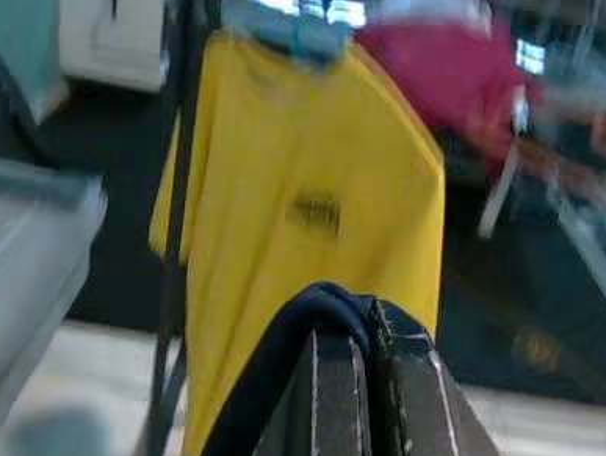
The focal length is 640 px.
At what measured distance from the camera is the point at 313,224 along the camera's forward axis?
640 millimetres

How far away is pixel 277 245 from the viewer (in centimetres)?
66.5

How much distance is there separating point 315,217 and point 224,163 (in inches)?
4.73

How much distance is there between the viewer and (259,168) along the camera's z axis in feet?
2.165

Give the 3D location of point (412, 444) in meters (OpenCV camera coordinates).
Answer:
(0.013, 0.025, 0.072)

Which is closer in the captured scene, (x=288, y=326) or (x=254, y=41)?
(x=288, y=326)

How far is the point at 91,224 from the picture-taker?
43.97 inches

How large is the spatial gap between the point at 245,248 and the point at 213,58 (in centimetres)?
20.3

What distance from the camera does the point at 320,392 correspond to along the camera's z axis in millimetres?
77

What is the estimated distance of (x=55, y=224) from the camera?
1.053 m

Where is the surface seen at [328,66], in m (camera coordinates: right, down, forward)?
(0.024, -0.152, 0.603)

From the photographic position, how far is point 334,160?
615 mm

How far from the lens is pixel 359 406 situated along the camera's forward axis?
77 millimetres

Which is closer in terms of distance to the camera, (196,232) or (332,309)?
(332,309)

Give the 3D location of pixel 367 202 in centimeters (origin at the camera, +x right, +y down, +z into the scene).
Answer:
(6.1, -2.4, 60.6)

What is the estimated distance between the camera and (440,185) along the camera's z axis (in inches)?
22.39

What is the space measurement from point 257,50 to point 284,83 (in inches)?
1.83

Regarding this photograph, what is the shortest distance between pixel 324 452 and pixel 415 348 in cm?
2.3

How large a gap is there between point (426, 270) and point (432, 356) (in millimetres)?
505

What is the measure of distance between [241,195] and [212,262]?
0.303 feet
